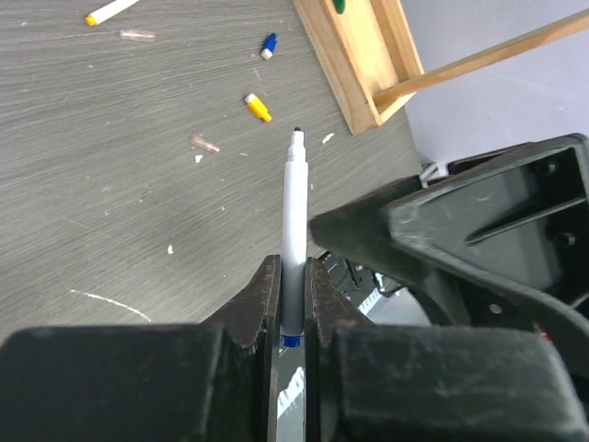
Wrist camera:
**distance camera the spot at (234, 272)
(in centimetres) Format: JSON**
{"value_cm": 42.5}

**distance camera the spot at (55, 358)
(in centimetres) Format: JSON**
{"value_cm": 3.2}

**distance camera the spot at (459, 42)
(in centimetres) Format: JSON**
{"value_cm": 68.6}

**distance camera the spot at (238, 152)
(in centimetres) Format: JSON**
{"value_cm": 44.3}

